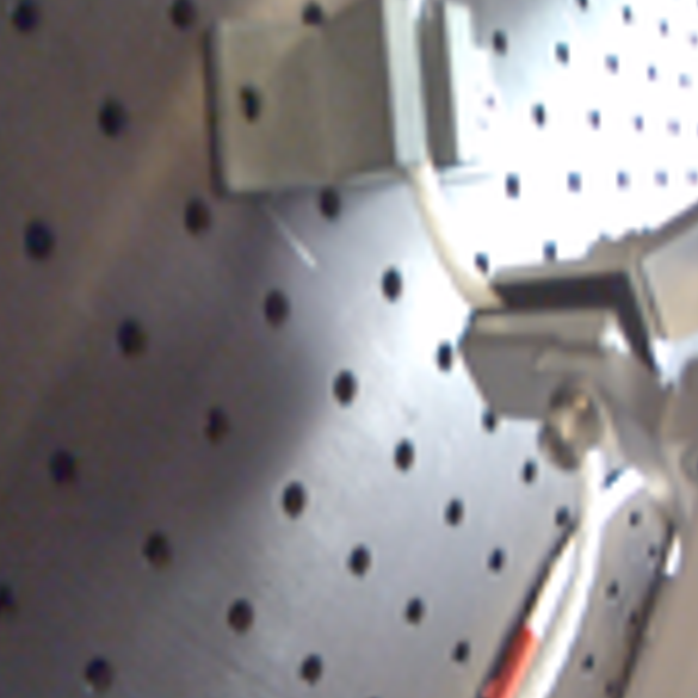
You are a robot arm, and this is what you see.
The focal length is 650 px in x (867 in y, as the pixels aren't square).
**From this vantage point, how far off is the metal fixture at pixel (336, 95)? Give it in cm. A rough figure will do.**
15 centimeters

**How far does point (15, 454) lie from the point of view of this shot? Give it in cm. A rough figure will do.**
12 centimeters

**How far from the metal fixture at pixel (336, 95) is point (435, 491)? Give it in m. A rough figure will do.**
0.09 meters

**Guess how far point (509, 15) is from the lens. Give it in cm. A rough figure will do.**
20 centimeters

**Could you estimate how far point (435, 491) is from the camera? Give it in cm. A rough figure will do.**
18 centimeters

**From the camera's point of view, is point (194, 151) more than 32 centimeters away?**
nope

